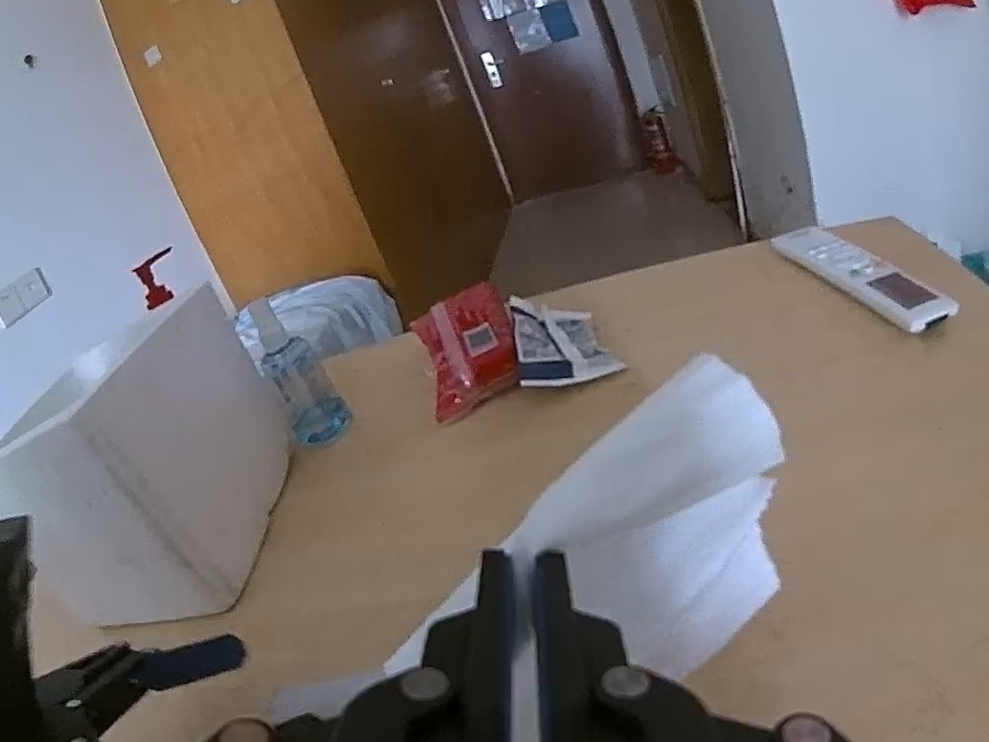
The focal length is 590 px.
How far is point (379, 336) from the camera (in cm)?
166.1
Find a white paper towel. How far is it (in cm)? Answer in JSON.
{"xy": [654, 515], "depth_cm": 12.7}
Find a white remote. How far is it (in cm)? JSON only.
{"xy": [851, 268], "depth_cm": 37.6}
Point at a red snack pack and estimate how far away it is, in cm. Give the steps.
Location: (468, 333)
Opposite edges: (431, 361), (513, 340)
Size in the image = sqrt((513 - 431)^2 + (361 - 340)^2) = 85 px
True size ≈ 6.3 cm
Depth = focal length * true size / size in the image = 590 * 6.3 / 85 = 43.7 cm
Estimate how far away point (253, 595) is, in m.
0.330
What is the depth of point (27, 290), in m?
1.005
